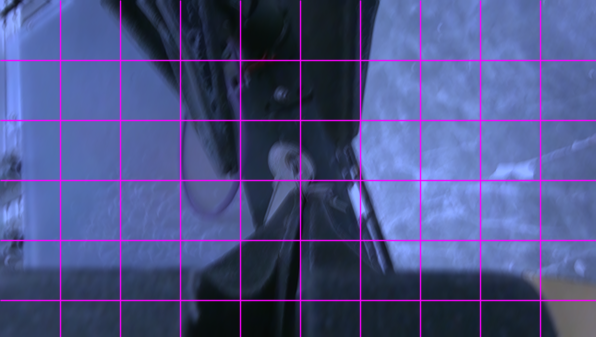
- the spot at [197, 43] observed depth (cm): 9.7
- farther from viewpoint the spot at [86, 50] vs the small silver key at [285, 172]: spot at [86, 50]
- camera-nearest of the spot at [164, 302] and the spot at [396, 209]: spot at [164, 302]
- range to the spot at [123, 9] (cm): 12.6
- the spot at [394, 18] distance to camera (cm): 38.9
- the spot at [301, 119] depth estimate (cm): 41.8
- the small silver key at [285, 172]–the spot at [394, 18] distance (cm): 30.0
